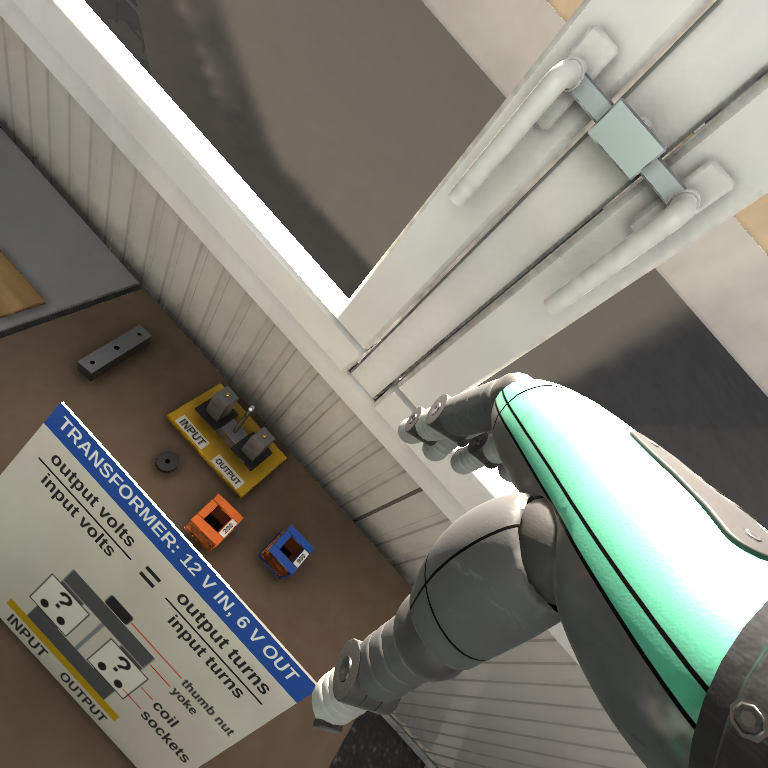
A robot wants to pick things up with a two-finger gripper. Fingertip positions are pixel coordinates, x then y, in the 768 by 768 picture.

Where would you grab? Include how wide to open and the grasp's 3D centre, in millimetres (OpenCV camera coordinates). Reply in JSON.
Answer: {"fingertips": [[196, 506], [230, 539]], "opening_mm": 80, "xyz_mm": [-283, 230, 706]}

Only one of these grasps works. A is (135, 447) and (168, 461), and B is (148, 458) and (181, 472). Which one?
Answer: B

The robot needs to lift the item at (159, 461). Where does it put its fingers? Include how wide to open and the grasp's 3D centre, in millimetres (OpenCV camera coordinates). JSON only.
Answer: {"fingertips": [[149, 457], [182, 469]], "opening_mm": 56, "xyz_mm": [-375, 137, 734]}

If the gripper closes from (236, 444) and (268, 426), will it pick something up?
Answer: Yes

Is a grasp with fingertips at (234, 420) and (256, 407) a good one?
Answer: Yes

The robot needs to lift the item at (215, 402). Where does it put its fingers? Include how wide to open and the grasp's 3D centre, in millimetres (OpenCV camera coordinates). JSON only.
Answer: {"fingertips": [[240, 404], [251, 426]], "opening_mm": 45, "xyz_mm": [-236, 54, 728]}

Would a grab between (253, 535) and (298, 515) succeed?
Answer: No

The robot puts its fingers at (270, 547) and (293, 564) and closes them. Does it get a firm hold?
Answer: No

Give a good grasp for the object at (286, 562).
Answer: [[270, 535], [300, 568]]

